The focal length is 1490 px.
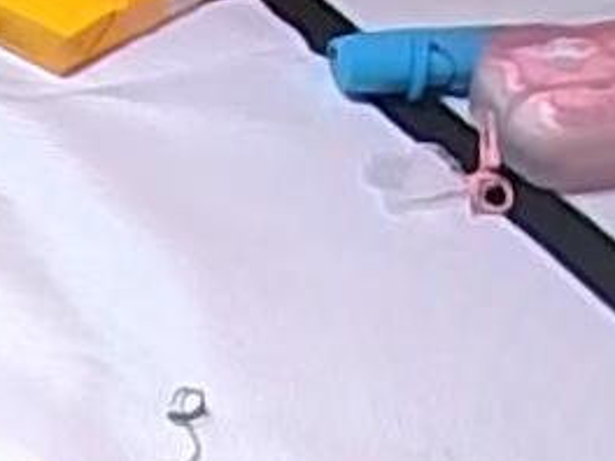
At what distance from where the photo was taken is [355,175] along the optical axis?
414 mm

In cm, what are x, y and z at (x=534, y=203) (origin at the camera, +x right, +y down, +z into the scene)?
(6.2, -0.7, 41.5)

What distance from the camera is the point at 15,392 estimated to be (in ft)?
1.097

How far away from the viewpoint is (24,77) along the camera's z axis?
0.444m

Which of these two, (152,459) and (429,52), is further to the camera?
(429,52)

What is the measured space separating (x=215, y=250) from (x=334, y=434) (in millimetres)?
70

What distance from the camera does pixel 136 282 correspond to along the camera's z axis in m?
0.372

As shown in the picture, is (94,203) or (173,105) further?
(173,105)

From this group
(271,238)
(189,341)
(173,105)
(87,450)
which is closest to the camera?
(87,450)

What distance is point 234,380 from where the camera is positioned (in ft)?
1.138

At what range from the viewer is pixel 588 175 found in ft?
1.388

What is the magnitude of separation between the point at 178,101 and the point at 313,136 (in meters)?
0.041

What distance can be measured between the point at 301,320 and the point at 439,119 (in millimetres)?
110

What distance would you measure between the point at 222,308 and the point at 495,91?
11.1cm

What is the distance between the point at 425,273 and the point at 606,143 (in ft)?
0.235

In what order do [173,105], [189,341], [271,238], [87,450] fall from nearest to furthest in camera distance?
[87,450]
[189,341]
[271,238]
[173,105]

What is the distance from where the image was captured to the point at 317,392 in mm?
346

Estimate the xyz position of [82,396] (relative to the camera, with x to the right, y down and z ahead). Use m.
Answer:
(-0.051, 0.038, 0.338)

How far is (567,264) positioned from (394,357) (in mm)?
62

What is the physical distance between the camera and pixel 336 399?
0.343 m

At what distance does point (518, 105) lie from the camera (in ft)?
1.355

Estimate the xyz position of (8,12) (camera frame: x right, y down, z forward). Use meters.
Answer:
(-0.092, -0.067, 0.454)

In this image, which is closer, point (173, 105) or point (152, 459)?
point (152, 459)
